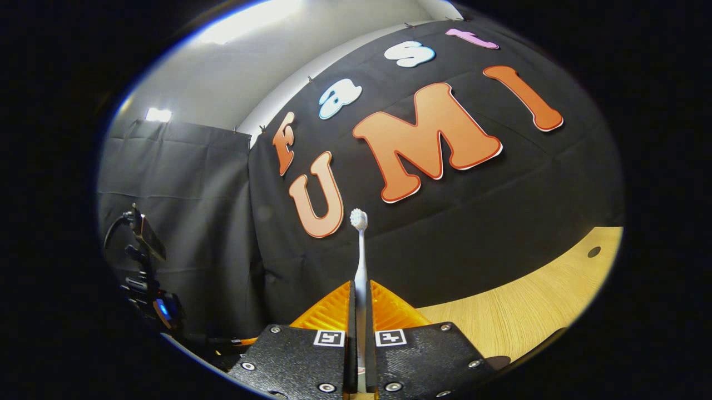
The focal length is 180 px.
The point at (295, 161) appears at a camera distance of 80.7 cm.
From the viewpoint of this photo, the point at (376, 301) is 10.3 cm away.
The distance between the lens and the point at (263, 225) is 92.5 cm.
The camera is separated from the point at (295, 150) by 80.5 cm.
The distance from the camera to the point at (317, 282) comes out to 71.3 cm.
